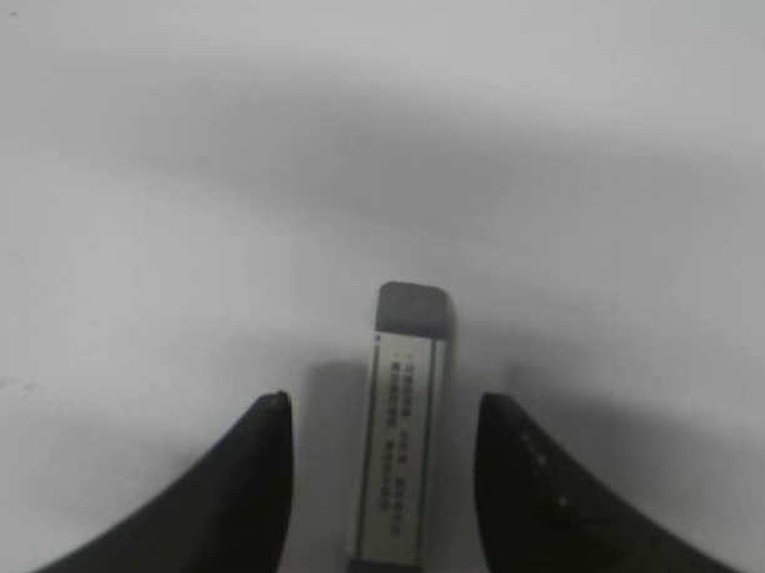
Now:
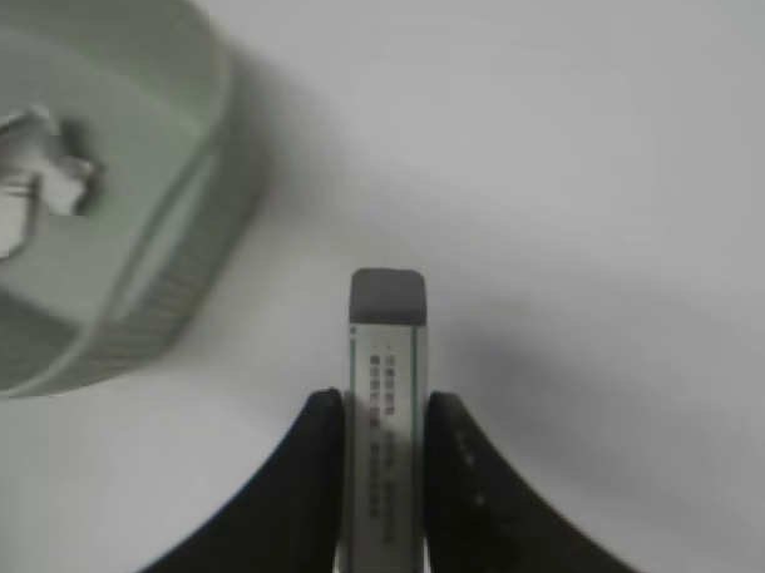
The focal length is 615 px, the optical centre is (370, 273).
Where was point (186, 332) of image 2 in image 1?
out of view
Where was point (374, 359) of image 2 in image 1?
moved
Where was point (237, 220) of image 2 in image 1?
out of view
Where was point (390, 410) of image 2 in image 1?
moved
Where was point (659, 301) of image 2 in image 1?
[278, 328]
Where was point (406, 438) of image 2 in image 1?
moved
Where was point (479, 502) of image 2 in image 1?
on the gripper
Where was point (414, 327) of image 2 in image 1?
moved
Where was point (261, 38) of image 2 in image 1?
out of view
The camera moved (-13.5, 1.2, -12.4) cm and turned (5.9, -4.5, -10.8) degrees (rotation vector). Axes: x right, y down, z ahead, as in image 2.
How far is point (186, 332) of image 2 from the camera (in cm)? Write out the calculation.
Same point in image 1: out of view, so can't triangulate
Depth ≈ 26.7 cm
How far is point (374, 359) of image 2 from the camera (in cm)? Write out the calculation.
Same point in image 1: it moved, so can't triangulate
Depth ≈ 11.5 cm
